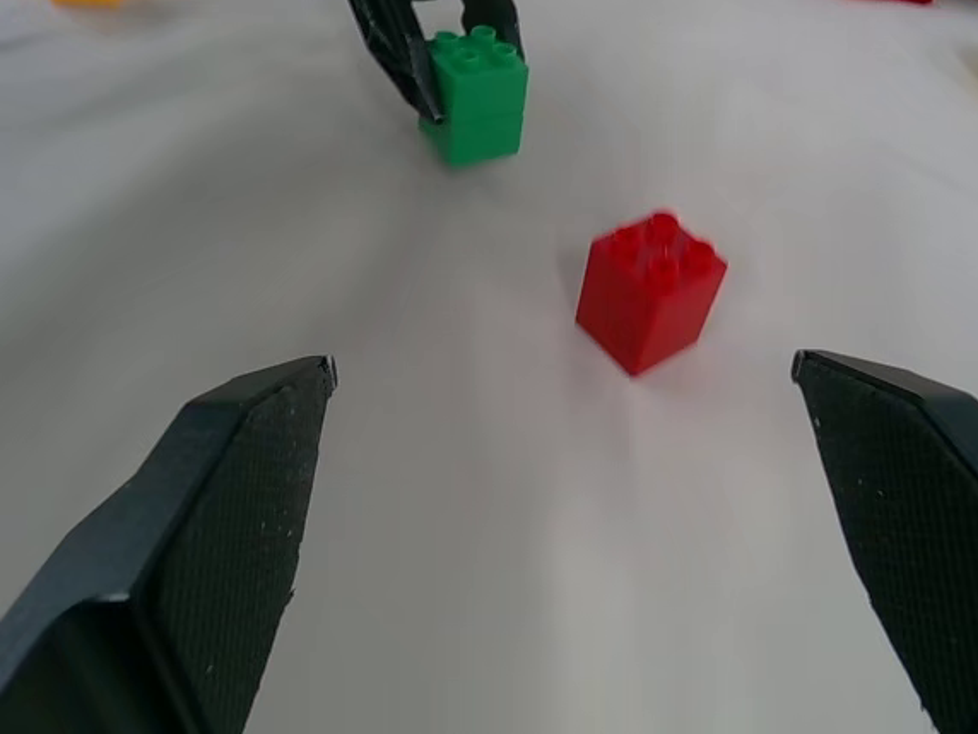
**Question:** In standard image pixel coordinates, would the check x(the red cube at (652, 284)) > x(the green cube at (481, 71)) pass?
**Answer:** Yes.

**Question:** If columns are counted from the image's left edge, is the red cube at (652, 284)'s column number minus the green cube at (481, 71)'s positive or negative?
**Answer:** Positive.

